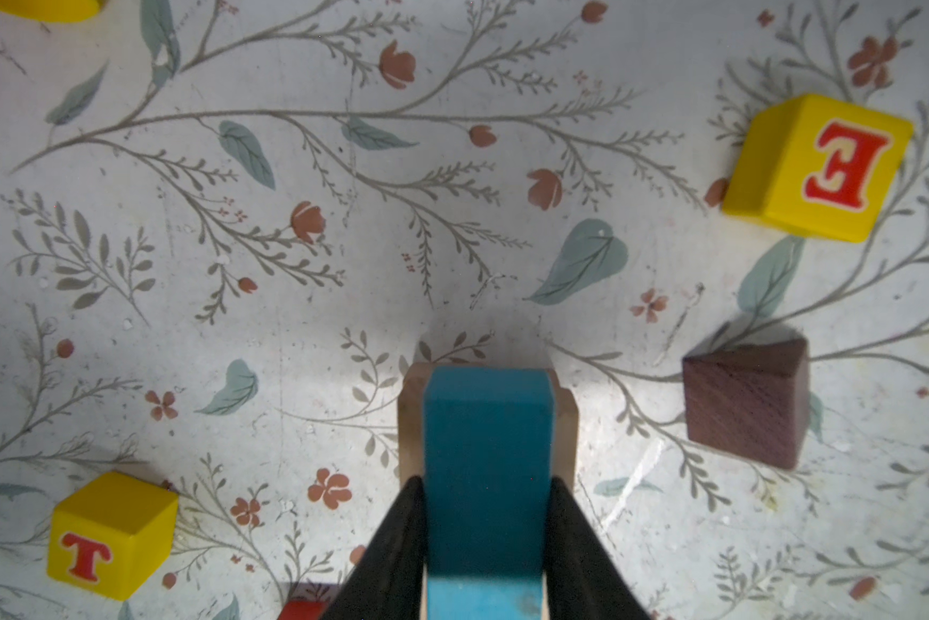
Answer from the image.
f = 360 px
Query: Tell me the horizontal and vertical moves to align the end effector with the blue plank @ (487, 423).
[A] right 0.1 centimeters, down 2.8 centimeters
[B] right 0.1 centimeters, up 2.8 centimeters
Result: B
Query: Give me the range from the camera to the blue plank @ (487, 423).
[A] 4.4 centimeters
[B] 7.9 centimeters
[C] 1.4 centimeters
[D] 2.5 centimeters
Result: B
